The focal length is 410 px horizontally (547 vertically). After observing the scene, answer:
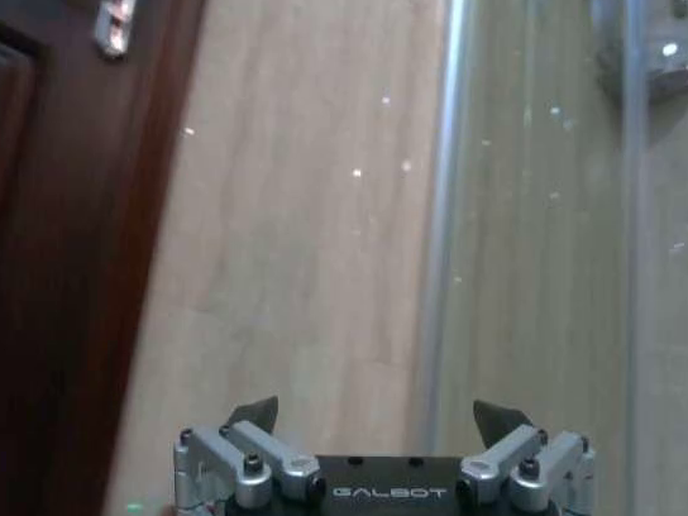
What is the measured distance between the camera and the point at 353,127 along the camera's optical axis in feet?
2.55

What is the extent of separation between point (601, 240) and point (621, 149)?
0.10m

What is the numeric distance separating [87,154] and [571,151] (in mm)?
762

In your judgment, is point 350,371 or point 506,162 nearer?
point 350,371

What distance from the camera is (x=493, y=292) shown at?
777 mm

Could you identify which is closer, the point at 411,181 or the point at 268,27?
the point at 268,27

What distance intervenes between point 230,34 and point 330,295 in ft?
1.18

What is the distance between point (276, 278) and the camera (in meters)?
0.67

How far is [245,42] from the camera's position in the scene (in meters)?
0.69

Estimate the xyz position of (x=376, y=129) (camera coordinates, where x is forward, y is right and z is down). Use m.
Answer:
(0.805, 0.065, -0.188)

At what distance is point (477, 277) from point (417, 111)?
291 millimetres

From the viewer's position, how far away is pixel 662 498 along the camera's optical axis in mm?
451

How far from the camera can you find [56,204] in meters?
0.62

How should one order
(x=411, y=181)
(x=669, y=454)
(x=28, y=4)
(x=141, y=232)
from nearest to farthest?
1. (x=669, y=454)
2. (x=141, y=232)
3. (x=28, y=4)
4. (x=411, y=181)

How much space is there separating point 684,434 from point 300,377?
0.51 m

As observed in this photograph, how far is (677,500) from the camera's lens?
44.3cm

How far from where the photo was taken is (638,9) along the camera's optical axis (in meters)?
0.60

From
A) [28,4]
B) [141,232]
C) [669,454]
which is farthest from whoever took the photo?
[28,4]

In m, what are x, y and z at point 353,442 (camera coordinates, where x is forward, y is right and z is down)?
(0.704, 0.018, 0.240)

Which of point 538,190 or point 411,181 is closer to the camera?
point 538,190

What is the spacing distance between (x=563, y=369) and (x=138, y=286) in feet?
1.98

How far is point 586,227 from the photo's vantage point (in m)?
0.60

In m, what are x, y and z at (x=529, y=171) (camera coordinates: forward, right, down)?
(0.802, 0.369, -0.129)
